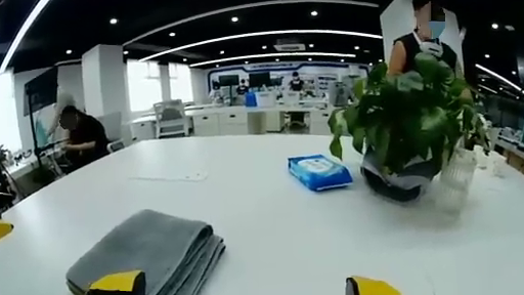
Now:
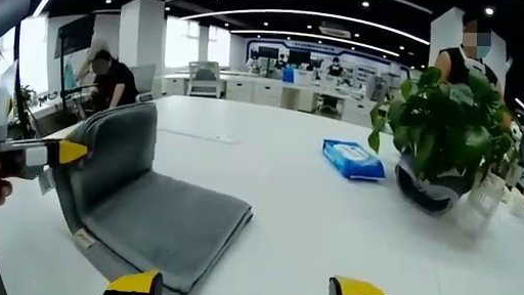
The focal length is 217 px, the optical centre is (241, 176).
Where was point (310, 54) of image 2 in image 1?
[270, 74]
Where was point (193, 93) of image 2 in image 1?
[162, 134]
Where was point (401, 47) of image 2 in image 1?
[356, 47]
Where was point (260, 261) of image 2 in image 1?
[237, 287]
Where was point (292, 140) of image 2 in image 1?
[258, 166]
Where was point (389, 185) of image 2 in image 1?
[358, 188]
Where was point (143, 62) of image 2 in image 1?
[109, 110]
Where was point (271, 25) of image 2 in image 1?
[227, 52]
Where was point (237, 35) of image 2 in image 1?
[197, 68]
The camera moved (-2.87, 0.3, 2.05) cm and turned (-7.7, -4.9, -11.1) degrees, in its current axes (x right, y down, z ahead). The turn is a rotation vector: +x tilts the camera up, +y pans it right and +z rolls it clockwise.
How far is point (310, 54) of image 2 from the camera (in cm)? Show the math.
Match in image 1: (270, 74)
Lens distortion: too large to triangulate
Depth by eye ≈ 494.9 cm
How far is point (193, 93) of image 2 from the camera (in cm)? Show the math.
Match in image 1: (162, 134)
Lens distortion: too large to triangulate
Depth by eye ≈ 283.4 cm
